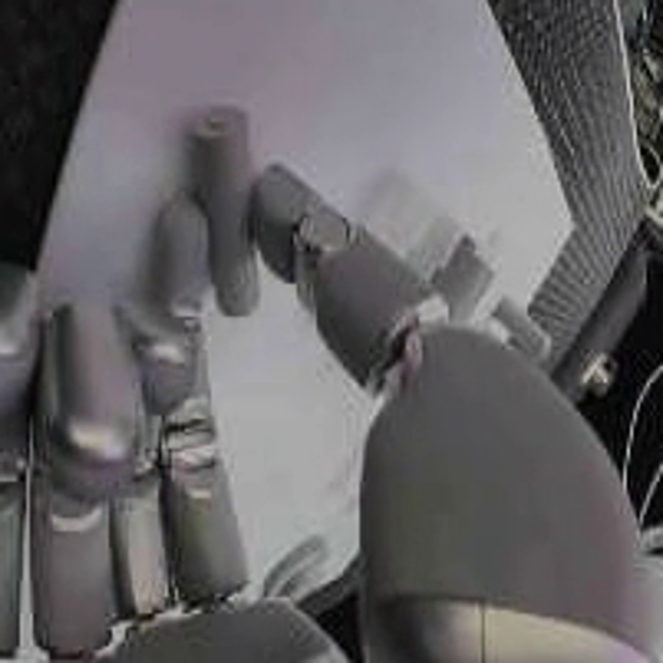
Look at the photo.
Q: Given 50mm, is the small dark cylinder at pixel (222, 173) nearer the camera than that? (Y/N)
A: N.
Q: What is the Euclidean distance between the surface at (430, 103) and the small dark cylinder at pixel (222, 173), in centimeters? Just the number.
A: 9.2
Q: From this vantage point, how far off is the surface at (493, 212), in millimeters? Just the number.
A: 238
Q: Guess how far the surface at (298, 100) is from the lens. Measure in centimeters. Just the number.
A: 12.2
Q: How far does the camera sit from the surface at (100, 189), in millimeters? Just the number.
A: 95
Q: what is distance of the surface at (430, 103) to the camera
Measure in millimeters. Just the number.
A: 160
